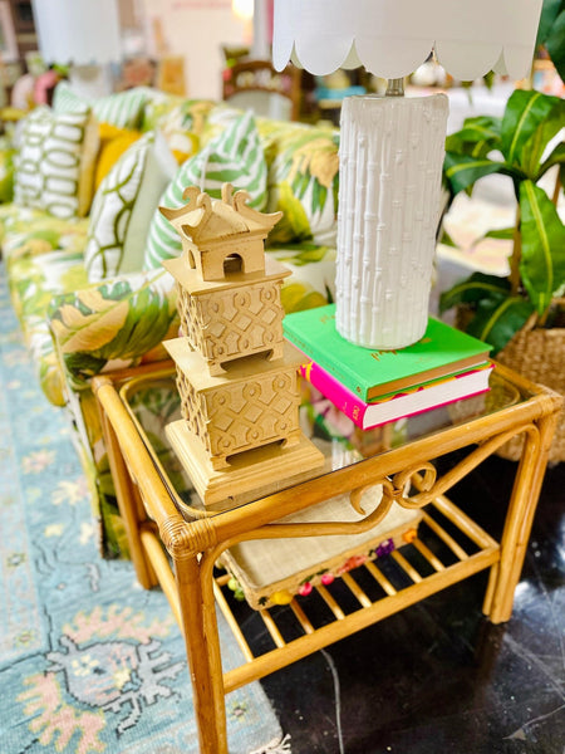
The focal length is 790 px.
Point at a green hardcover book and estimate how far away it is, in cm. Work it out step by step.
Pixel: (382, 365)
Opposite edges: (286, 337), (482, 362)
Apparent size = sqrt((482 - 286)**2 + (362 - 337)**2) = 198 px
Real size ~ 31.0 cm
Distance = focal length * real size / apparent size = 790 * 31.0 / 198 = 123.7 cm
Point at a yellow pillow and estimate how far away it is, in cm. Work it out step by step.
Pixel: (112, 148)
Opposite edges: (94, 190), (122, 128)
Apparent size = sqrt((122 - 94)**2 + (190 - 128)**2) = 68 px
Real size ~ 21.0 cm
Distance = focal length * real size / apparent size = 790 * 21.0 / 68 = 244.0 cm
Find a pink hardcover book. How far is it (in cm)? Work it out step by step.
Pixel: (398, 400)
Opposite edges: (320, 392), (486, 390)
Apparent size = sqrt((486 - 320)**2 + (392 - 390)**2) = 166 px
Real size ~ 25.9 cm
Distance = focal length * real size / apparent size = 790 * 25.9 / 166 = 123.3 cm
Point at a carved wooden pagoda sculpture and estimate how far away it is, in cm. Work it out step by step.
Pixel: (234, 353)
Opposite edges: (224, 187), (246, 497)
Apparent size = sqrt((246 - 224)**2 + (497 - 187)**2) = 311 px
Real size ~ 42.3 cm
Distance = focal length * real size / apparent size = 790 * 42.3 / 311 = 107.5 cm
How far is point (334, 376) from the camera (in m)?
1.245
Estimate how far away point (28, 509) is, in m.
1.811
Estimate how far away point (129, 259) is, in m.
1.776
